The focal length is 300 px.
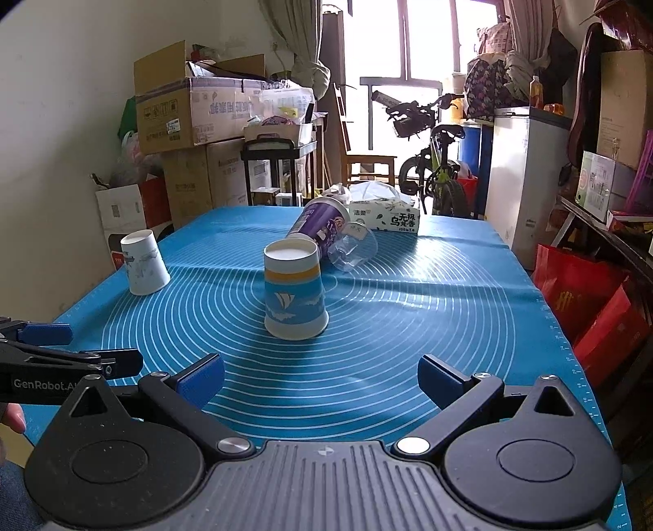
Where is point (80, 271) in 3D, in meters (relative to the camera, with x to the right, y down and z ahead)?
(-1.131, -0.074, 1.052)

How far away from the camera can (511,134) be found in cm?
128.9

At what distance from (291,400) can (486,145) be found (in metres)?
2.158

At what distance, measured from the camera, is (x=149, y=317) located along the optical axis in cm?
34.1

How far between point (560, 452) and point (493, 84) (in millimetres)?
2253

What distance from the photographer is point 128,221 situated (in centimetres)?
104.5

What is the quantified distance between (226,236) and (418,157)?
1348 millimetres

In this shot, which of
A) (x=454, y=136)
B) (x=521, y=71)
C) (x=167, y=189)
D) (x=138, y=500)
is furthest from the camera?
(x=521, y=71)

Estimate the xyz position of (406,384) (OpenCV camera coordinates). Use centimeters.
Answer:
(6.8, 8.5, 25.1)

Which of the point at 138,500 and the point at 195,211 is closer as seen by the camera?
the point at 138,500

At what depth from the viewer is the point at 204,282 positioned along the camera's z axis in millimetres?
413

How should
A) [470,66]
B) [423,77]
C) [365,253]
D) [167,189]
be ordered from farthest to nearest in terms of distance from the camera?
[423,77] > [470,66] > [167,189] > [365,253]

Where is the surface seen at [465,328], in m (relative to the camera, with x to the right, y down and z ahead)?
(0.150, 0.045, 0.311)

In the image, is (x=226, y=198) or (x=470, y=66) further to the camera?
(x=470, y=66)

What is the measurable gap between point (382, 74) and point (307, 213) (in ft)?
9.829

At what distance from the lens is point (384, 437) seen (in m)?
0.206

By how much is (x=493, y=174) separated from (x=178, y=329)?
79.22 inches

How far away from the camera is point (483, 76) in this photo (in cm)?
149.5

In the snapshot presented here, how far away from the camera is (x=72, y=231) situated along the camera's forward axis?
956 mm

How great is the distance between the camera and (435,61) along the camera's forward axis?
235.2 cm

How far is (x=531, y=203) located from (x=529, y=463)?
157.6 cm

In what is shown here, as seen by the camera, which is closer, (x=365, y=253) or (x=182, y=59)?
(x=365, y=253)

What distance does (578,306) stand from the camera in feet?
2.687
